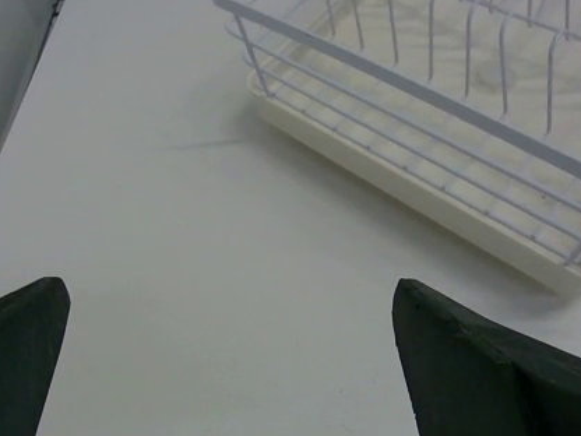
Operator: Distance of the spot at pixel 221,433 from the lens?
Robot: Approximately 33.6 cm
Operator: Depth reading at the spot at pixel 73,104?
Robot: Approximately 51.3 cm
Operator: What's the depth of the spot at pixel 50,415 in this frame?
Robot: Approximately 35.2 cm
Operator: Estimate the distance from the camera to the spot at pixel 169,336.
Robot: Approximately 37.4 cm
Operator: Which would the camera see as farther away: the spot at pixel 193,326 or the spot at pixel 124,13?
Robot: The spot at pixel 124,13
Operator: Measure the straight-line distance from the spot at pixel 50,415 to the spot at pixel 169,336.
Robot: Approximately 9.5 cm
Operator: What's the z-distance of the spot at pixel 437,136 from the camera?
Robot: Approximately 40.5 cm
